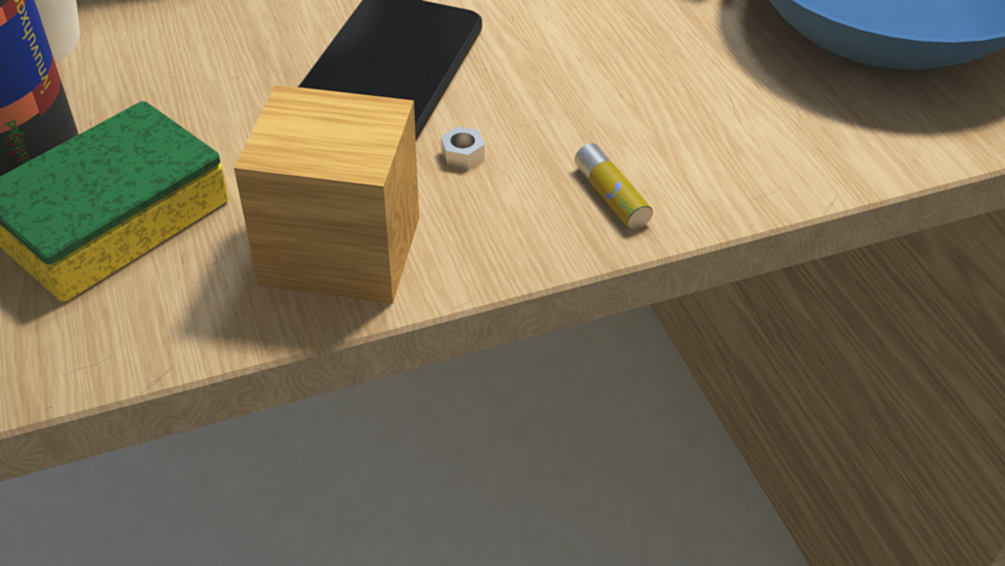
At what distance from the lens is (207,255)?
51.0 centimetres

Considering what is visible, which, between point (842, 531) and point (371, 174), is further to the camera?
point (842, 531)

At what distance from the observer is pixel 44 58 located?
0.507 metres

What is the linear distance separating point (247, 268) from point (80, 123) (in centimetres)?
14.1

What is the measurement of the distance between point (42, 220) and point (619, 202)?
25.4 centimetres

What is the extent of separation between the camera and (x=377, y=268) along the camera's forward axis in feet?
1.564

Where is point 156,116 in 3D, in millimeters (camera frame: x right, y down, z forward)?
(-162, -78, 530)

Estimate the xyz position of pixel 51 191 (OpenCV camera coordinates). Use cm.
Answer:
(-19.7, -4.0, 49.3)

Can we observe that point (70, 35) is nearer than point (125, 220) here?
No

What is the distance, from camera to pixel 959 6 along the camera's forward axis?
2.126 ft

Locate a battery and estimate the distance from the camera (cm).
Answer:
[613, 186], 52.6 cm

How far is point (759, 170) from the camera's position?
556mm

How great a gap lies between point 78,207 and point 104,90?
127 millimetres

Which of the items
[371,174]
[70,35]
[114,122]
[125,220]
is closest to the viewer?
[371,174]

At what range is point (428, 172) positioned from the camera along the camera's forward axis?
21.68 inches

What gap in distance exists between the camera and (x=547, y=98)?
0.593 meters

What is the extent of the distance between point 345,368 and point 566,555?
0.842 m

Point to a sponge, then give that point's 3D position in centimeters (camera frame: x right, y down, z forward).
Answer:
[106, 198], at (-17.2, -3.7, 49.0)

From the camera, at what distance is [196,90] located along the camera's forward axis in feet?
1.943
